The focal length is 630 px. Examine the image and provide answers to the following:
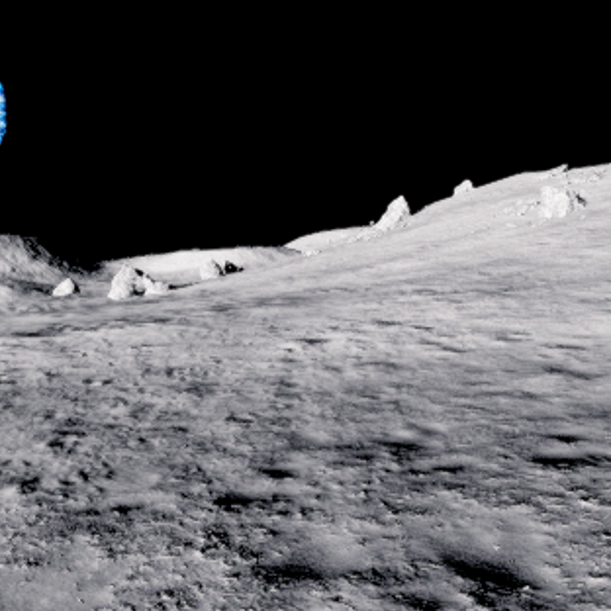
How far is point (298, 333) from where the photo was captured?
22417 mm

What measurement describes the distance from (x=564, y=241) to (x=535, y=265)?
26.1 feet

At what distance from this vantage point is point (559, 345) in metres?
15.3

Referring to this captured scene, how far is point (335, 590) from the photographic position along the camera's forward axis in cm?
503

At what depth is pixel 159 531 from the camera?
6.84 meters

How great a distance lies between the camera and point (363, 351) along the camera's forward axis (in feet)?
58.3

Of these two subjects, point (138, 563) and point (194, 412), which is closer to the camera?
point (138, 563)

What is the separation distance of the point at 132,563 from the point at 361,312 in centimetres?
2029

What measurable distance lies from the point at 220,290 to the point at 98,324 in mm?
20501

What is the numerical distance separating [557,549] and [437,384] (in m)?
7.73

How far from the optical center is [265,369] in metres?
16.9

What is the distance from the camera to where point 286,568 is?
555 centimetres

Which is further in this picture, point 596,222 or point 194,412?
point 596,222

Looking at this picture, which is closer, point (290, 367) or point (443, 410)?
point (443, 410)

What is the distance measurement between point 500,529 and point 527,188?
60290mm

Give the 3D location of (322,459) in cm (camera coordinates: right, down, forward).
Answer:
(25, 224, 886)

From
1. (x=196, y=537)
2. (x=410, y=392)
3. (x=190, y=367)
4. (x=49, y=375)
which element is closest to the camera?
(x=196, y=537)

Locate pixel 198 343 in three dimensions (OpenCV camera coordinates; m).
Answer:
(-3.78, 1.54, 23.35)

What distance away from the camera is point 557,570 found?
4879 millimetres

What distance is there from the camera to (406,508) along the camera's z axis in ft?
21.9

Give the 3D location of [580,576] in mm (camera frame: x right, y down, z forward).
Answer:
(2309, 2255, 4733)

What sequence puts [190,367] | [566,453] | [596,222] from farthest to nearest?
[596,222] > [190,367] > [566,453]

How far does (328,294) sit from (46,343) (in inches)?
564
